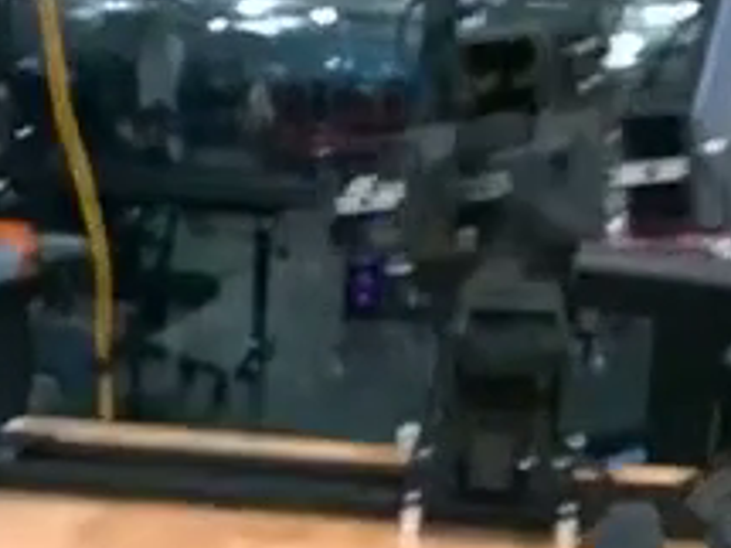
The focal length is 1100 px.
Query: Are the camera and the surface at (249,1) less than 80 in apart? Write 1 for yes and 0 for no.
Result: 0
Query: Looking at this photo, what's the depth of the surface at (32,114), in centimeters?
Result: 365.3 cm.
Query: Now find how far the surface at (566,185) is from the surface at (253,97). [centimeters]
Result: 312.0 cm.
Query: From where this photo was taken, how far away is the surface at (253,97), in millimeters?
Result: 3611 mm.
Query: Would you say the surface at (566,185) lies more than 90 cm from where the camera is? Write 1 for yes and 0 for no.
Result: 0
